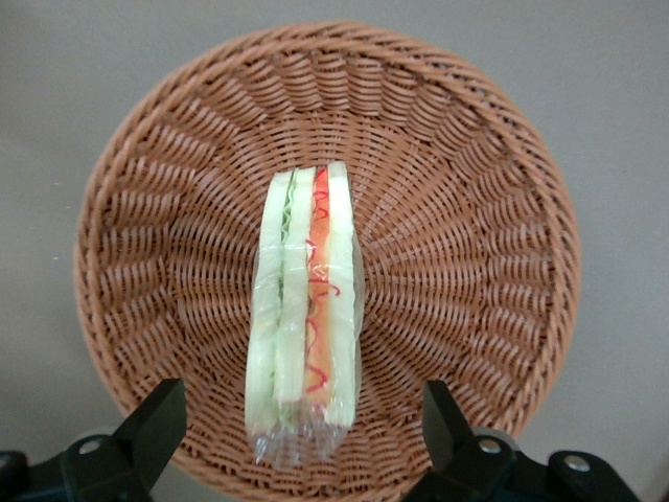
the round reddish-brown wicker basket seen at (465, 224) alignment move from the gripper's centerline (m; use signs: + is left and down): (-0.097, -0.055)
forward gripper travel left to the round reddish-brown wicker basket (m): 0.114
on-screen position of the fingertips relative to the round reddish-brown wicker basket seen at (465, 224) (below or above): below
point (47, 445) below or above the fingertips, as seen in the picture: below
